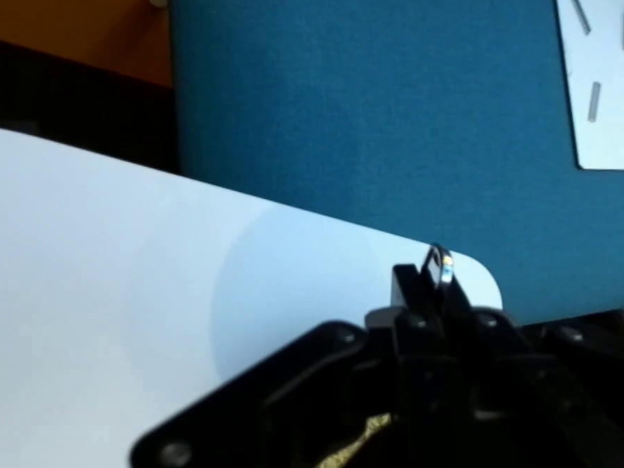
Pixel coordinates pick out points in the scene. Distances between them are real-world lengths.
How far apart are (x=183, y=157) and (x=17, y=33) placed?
0.55m

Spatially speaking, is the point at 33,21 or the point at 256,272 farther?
the point at 33,21

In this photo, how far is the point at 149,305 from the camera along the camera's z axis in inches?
10.55

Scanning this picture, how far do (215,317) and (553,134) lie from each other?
579 mm

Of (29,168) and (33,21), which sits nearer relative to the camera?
(29,168)

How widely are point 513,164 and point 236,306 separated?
48.0cm

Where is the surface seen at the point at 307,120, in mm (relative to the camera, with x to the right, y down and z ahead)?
(-4, -118, 535)

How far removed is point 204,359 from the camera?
276 mm

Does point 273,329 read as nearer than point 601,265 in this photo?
Yes

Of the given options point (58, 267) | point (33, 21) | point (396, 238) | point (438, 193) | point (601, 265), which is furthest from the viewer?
point (33, 21)

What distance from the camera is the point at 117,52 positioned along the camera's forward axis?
93.8 centimetres

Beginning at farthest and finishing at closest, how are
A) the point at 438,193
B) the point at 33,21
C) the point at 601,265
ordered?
the point at 33,21 > the point at 601,265 > the point at 438,193

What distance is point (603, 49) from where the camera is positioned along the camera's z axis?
749 millimetres

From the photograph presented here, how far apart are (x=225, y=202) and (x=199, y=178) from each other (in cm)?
25.2

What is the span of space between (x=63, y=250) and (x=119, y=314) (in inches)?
1.62

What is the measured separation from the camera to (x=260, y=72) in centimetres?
53.5

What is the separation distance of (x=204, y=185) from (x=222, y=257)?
42 millimetres

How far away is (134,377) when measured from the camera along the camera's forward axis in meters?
0.26

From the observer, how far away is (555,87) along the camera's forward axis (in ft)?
2.29

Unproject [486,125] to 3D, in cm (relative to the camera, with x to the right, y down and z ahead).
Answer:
(21.6, -13.4, 63.3)

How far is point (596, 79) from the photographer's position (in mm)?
731

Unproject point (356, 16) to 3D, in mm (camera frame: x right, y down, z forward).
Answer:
(50, -244, 579)

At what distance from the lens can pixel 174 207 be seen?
11.06 inches
